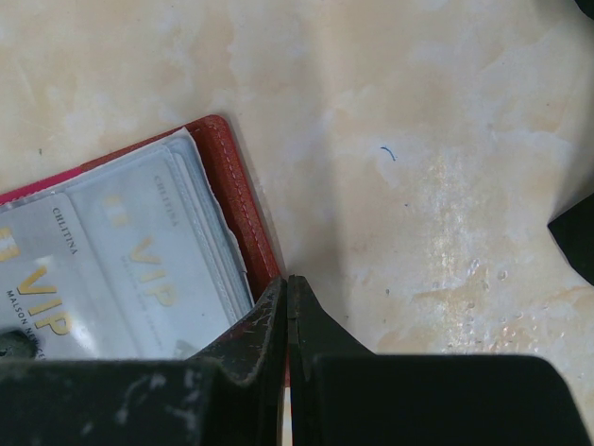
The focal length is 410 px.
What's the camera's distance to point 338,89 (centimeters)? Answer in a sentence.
Point 338,89 sits 14.0 cm from the camera.
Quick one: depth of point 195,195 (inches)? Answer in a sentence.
Relative to the camera, point 195,195 sits at a depth of 5.7 in.
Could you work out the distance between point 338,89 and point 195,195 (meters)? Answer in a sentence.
distance from point 338,89 to point 195,195 is roughly 0.062 m
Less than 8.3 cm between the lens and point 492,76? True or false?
False
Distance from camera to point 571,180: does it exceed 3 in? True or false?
True
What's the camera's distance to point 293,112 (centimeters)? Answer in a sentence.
Point 293,112 lies at roughly 14.3 cm from the camera.
